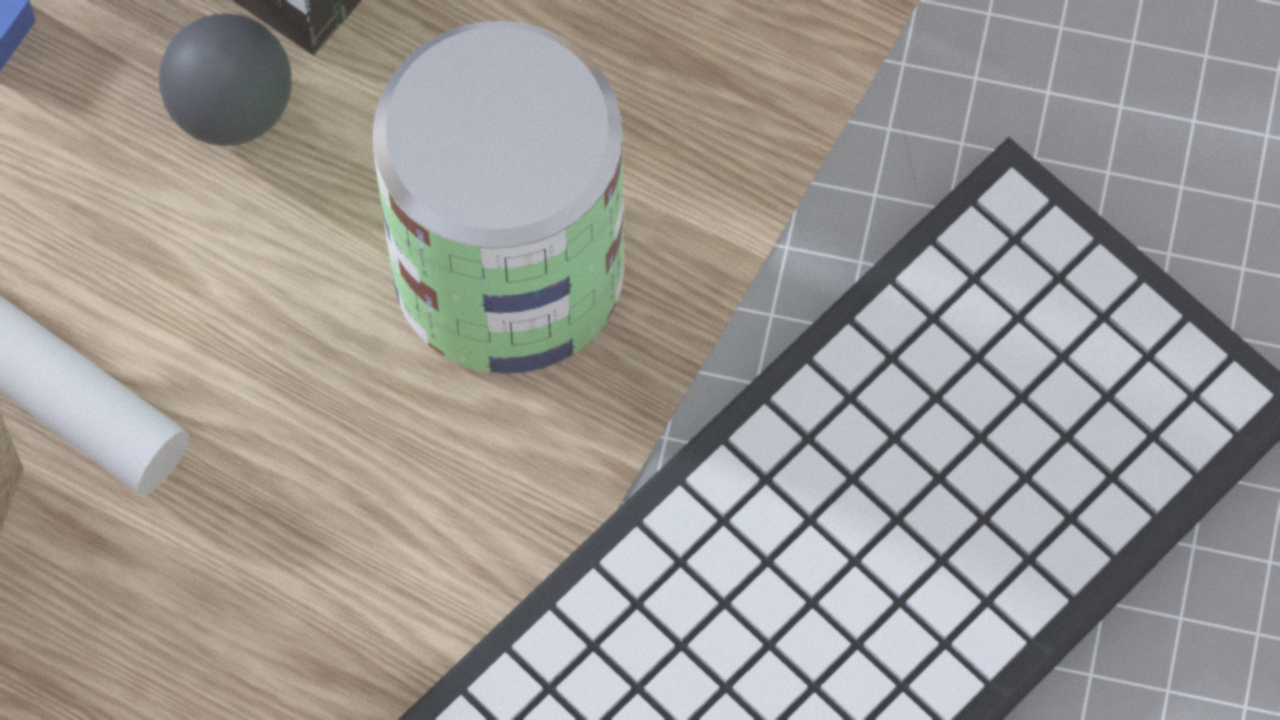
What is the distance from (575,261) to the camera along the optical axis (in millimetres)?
1196

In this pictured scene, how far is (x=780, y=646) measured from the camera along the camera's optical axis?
1.214 meters

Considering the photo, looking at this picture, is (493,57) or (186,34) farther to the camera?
(186,34)

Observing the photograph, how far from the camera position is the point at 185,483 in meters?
1.252

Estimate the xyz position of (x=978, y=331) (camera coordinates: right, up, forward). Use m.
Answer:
(0.107, 0.009, 1.253)

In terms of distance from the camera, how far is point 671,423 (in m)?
1.260

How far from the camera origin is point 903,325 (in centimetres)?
125.3

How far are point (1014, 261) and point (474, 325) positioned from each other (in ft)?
0.573

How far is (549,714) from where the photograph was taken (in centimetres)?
120.7

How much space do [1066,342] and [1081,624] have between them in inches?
3.62

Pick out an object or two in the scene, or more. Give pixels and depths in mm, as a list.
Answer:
- can (502,195): 1168 mm

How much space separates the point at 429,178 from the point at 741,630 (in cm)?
17.1

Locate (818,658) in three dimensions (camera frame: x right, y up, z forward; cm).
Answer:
(5.4, -9.1, 121.3)

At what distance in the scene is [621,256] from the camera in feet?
4.099

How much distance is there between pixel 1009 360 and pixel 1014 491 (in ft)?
0.140

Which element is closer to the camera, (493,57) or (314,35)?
(493,57)

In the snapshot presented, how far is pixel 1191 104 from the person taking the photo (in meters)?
1.301
